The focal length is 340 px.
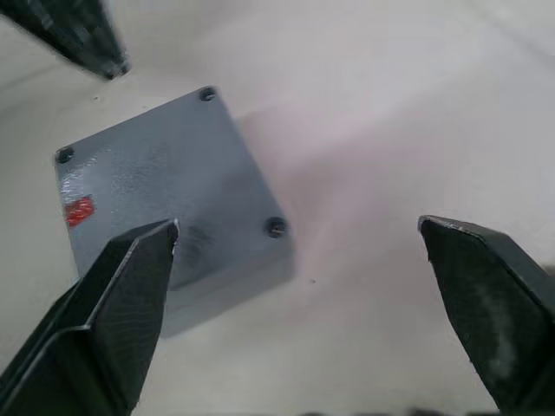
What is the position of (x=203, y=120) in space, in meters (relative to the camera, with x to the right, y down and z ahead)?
(-0.031, -0.037, 0.147)

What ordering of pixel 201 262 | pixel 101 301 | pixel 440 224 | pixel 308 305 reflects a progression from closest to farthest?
pixel 101 301 → pixel 440 224 → pixel 201 262 → pixel 308 305

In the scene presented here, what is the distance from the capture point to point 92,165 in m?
0.14

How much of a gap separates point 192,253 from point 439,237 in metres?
0.08

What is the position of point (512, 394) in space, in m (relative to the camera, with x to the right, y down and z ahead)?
(0.045, 0.036, 0.064)

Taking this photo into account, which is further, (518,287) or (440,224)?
(440,224)

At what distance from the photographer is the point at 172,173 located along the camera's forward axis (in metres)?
0.14

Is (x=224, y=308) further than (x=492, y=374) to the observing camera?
Yes

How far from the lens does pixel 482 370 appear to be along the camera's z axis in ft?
0.24

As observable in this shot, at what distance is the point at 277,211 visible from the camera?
0.12m

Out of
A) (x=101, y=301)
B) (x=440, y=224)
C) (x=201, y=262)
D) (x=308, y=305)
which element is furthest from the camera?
(x=308, y=305)

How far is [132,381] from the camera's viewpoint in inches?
2.69

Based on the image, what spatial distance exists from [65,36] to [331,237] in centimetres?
12.9

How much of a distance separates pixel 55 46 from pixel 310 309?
0.446ft

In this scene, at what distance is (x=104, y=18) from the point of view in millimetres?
101

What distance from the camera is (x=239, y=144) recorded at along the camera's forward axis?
0.460 feet

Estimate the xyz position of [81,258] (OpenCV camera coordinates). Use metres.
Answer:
(-0.070, 0.018, 0.123)

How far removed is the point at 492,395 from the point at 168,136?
136 millimetres

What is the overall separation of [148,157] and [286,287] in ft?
0.28

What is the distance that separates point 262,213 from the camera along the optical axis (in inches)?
4.90

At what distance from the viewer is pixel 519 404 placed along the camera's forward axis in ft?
0.21

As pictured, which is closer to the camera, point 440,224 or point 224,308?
point 440,224

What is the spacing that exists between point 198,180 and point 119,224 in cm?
3.4
